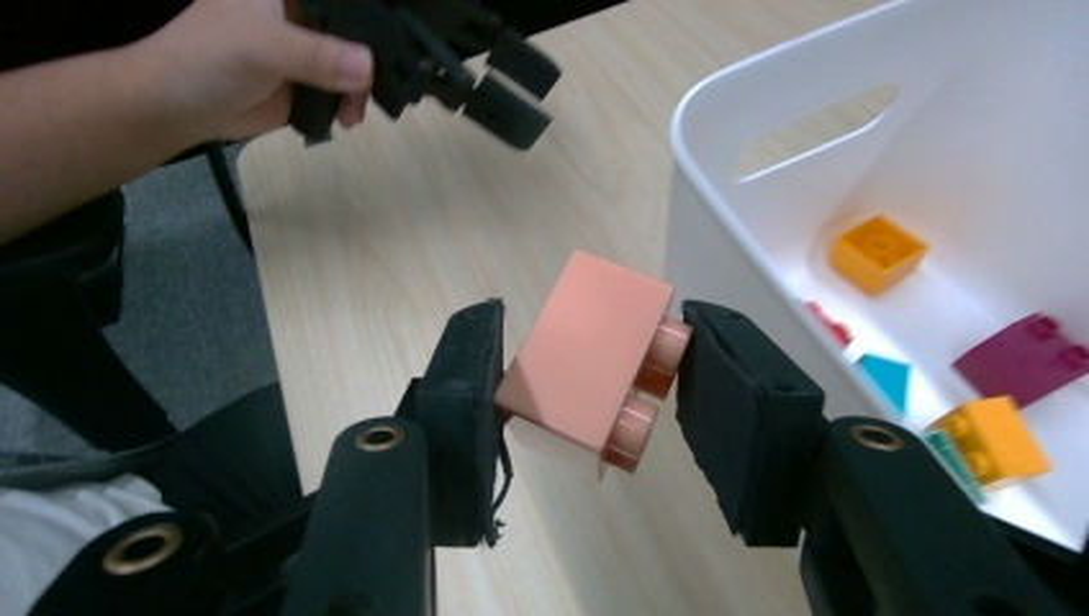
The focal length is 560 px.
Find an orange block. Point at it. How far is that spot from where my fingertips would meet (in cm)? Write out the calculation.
Where the fingertips would meet: pixel (587, 340), depth: about 11.2 cm
Orange block: pixel (879, 250), depth: about 29.9 cm
Forward = object depth - fingertip depth = 29.9 - 11.2 = 18.7 cm
Right of the fingertips: about 17.2 cm
Down from the fingertips: about -3.7 cm
Total distance = sqrt(forward^2 + right^2 + down^2) = sqrt(18.7^2 + 17.2^2 + (-3.7)^2) = 25.7 cm
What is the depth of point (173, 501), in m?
0.35
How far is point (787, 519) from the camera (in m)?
0.08
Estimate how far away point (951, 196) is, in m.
0.28
